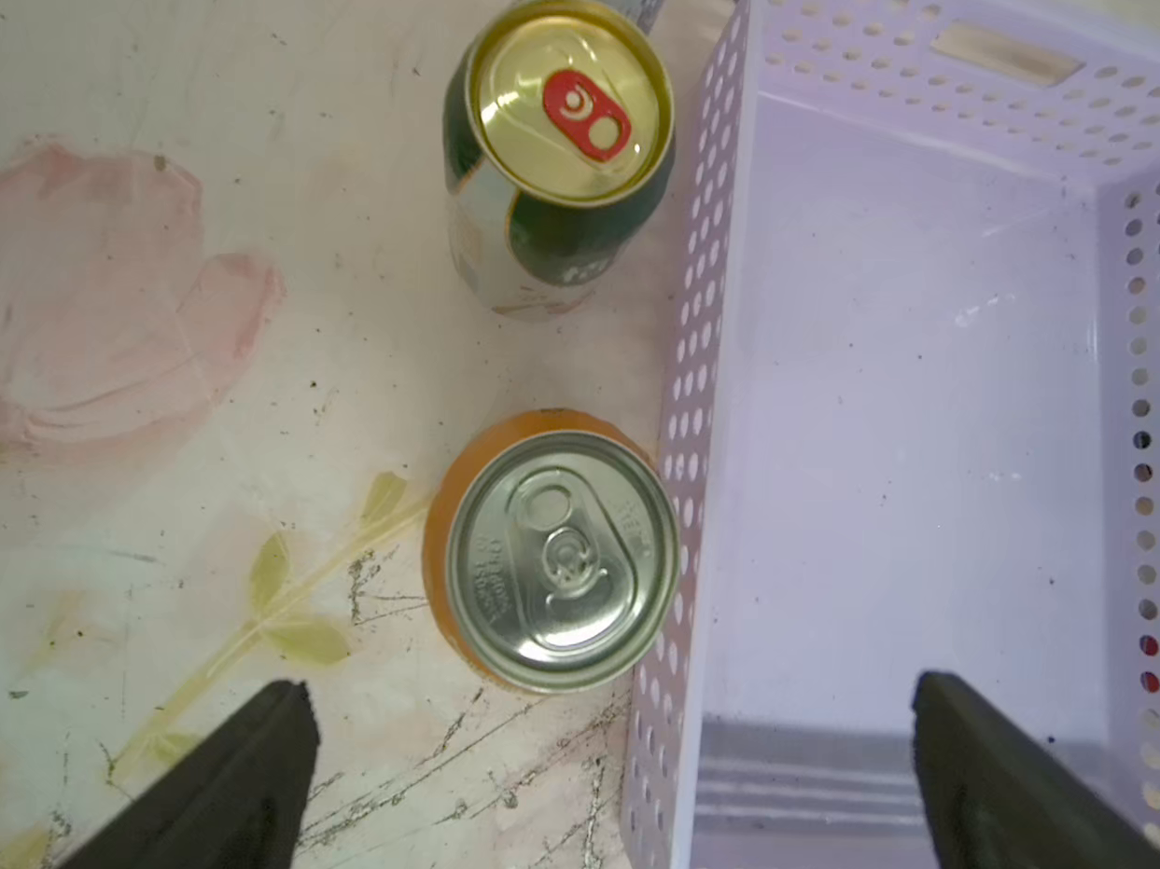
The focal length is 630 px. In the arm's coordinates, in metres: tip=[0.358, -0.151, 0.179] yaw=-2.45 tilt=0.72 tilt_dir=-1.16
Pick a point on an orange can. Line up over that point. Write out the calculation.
Orange can: at (564, 559)
Where the gripper would land: (559, 646)
Error right in the picture ≈ 0.001 m
Error up in the picture ≈ 0.017 m
Picture right, in the arm's axes = (cos(yaw), sin(yaw)) = (cos(-2.45), sin(-2.45)) = (-0.770, -0.638)
Picture up, in the arm's axes = (-sin(yaw), cos(yaw)) = (0.638, -0.770)
Move = error right × picture right + error up × picture up = 0.001 × (-0.770, -0.638) + 0.017 × (0.638, -0.770) = (0.010, -0.014) m
Target = tip + move = (0.358, -0.151) + (0.010, -0.014) = (0.368, -0.165) m
Length of the move = √(0.010² + (-0.014)²) = 0.017 m
Lined up already (within 0.02 m)? 0.017 < 0.02, so yes
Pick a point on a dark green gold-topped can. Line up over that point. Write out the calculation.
Dark green gold-topped can: at (564, 141)
Where the gripper would land: (559, 646)
Error right in the picture ≈ -0.002 m
Error up in the picture ≈ 0.114 m
Picture right, in the arm's axes = (cos(yaw), sin(yaw)) = (cos(-2.45), sin(-2.45)) = (-0.770, -0.638)
Picture up, in the arm's axes = (-sin(yaw), cos(yaw)) = (0.638, -0.770)
Move = error right × picture right + error up × picture up = -0.002 × (-0.770, -0.638) + 0.114 × (0.638, -0.770) = (0.074, -0.087) m
Target = tip + move = (0.358, -0.151) + (0.074, -0.087) = (0.432, -0.238) m
Length of the move = √(0.074² + (-0.087)²) = 0.114 m
Lined up already (within 0.02 m)? 0.114 ≥ 0.02, so no
